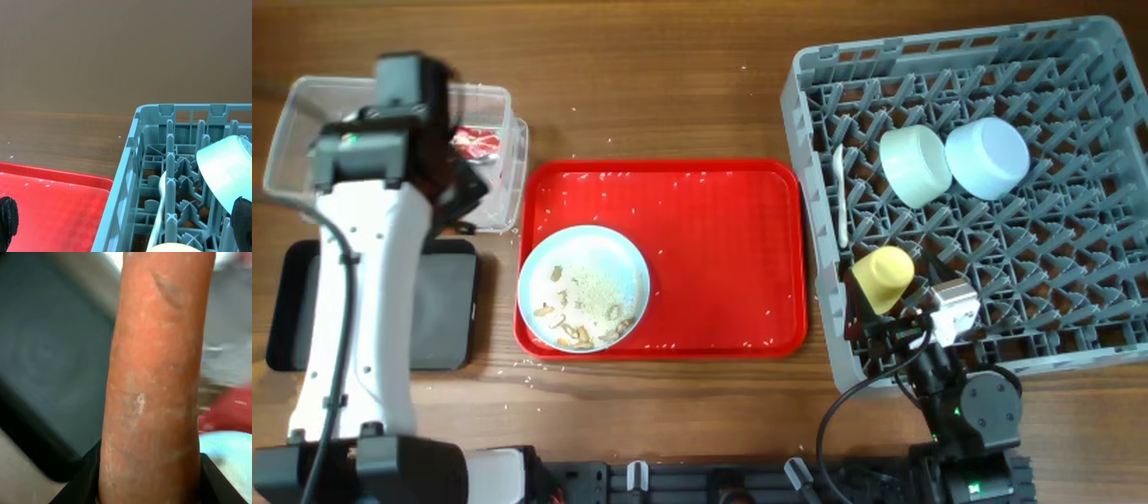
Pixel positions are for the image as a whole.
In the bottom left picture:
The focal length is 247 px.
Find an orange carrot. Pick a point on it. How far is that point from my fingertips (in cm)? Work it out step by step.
Where the fingertips would meet: at (148, 468), depth ≈ 9.5 cm
Orange carrot: at (153, 358), depth ≈ 7.4 cm
Forward = object depth − fingertip depth = 7.4 − 9.5 = -2.1 cm
Right of the fingertips ≈ 0.2 cm
Down from the fingertips ≈ -4.1 cm
Straight-line distance = √(forward² + right² + down²) = √((-2.1)² + 0.2² + (-4.1)²) = 4.6 cm
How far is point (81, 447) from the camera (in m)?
0.309
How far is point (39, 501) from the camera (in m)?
0.325
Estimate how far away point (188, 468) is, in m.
0.075
